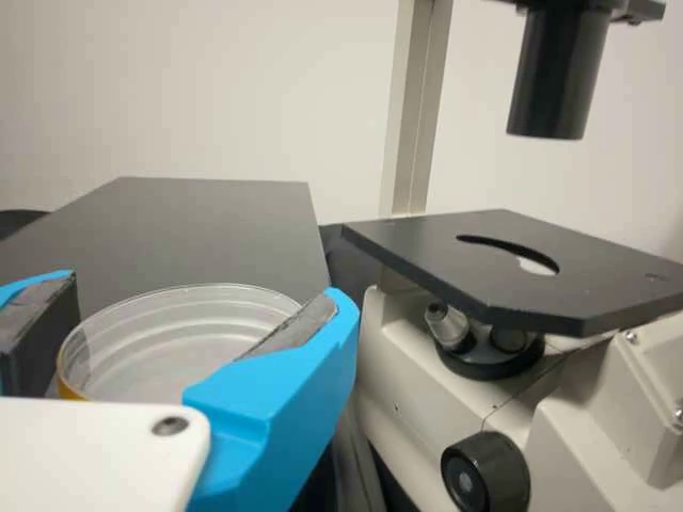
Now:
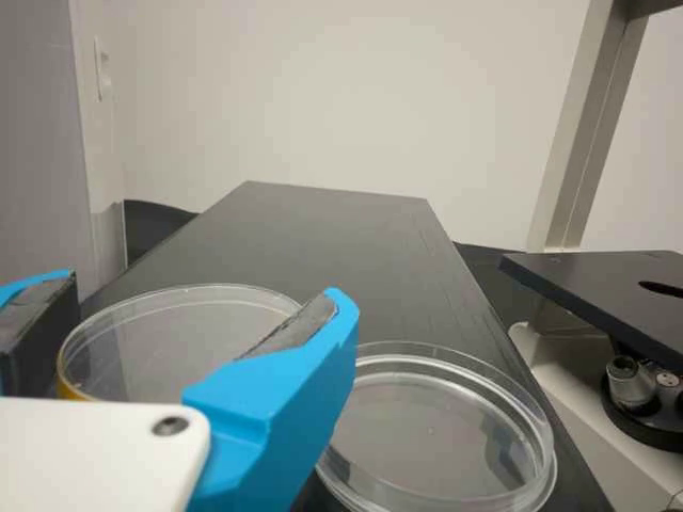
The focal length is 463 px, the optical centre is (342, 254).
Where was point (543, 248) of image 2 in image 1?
[391, 214]
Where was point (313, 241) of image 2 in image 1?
[170, 227]
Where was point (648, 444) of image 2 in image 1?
[468, 377]
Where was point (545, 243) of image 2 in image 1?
[392, 210]
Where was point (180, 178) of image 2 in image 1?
[66, 181]
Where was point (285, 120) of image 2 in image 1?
[172, 112]
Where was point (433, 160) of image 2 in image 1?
[327, 145]
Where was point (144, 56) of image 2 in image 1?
[10, 53]
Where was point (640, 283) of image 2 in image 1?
[457, 237]
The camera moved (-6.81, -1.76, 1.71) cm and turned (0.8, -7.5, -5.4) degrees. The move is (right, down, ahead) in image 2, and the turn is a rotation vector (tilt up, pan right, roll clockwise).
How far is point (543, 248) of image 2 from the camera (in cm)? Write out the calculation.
Match in image 1: (391, 214)
Lens distortion: small
With the camera's turn undone = (391, 214) rotated by (-0.8, 7.5, 5.4) degrees = (457, 227)
Shift in x = 457 − 543 = -86 px
Pixels from centre = 457 − 342 = 115 px
Depth = (focal length × move right − pixels from centre × move ahead) / shift = (463 × (-6.81) − 115 × 1.71) / (-86) = (-3153.03 − 196.65) / (-86) = -3349.68 / (-86) = 38.9 cm
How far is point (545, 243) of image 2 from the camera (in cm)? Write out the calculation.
Match in image 1: (392, 210)
Lens distortion: small
With the camera's turn undone = (392, 210) rotated by (-0.8, 7.5, 5.4) degrees = (458, 223)
Shift in x = 458 − 545 = -87 px
Pixels from centre = 458 − 342 = 116 px
Depth = (focal length × move right − pixels from centre × move ahead) / shift = (463 × (-6.81) − 116 × 1.71) / (-87) = (-3153.03 − 198.36) / (-87) = -3351.39 / (-87) = 38.5 cm
